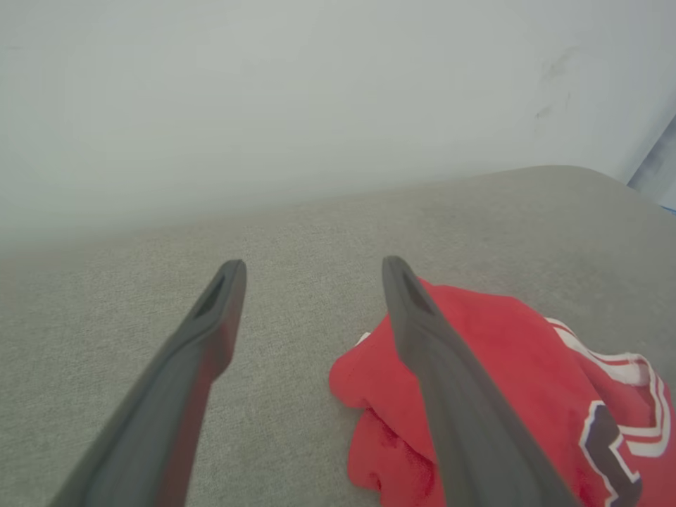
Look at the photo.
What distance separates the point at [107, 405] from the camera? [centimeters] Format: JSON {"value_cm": 23.0}
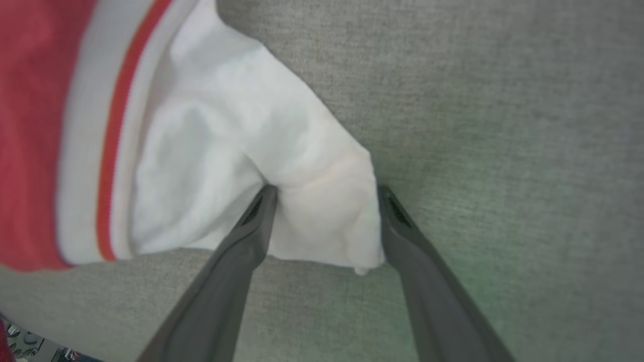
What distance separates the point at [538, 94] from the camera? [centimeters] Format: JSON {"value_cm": 7.5}
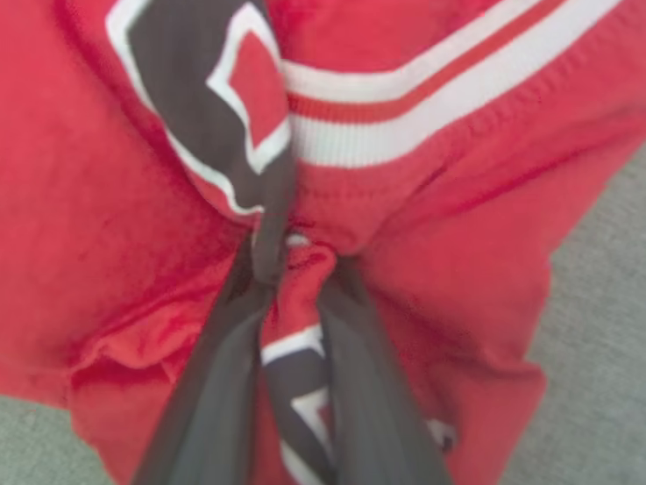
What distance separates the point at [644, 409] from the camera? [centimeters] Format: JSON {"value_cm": 11.8}
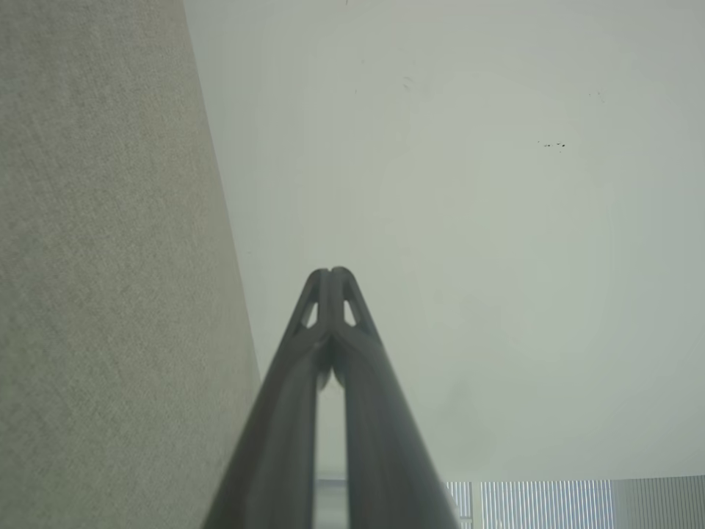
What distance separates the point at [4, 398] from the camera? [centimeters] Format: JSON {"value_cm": 14.1}
